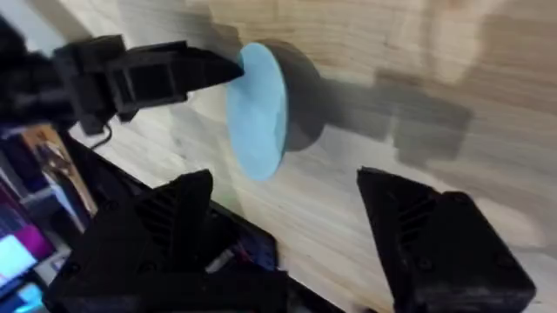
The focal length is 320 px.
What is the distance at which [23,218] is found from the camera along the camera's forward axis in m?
1.592

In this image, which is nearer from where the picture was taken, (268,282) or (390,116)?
(268,282)

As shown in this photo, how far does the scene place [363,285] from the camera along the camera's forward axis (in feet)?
1.138

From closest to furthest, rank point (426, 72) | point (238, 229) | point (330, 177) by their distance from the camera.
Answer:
point (426, 72)
point (330, 177)
point (238, 229)

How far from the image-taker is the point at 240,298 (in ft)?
0.327

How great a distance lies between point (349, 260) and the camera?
0.339m

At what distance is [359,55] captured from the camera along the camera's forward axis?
8.58 inches

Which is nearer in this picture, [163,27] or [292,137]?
[292,137]

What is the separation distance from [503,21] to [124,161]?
63.8cm

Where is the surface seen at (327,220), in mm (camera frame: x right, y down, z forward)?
(47, 71, 328)

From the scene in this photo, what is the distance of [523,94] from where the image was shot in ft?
0.562

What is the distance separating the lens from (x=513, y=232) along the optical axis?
0.212 metres

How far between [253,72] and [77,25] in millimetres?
148

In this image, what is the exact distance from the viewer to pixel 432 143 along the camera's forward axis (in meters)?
0.216

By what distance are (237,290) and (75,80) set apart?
202 mm

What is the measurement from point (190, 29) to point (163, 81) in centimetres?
9.8

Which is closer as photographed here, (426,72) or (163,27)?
(426,72)

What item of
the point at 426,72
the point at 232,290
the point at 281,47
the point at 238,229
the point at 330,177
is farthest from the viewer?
the point at 238,229

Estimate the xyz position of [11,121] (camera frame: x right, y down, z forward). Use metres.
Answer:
(-0.216, -0.025, 0.253)

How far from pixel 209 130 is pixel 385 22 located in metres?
0.246

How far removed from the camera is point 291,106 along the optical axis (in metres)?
0.279

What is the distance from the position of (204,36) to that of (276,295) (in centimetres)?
26.8

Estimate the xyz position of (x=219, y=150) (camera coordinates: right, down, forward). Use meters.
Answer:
(-0.076, -0.001, 0.389)
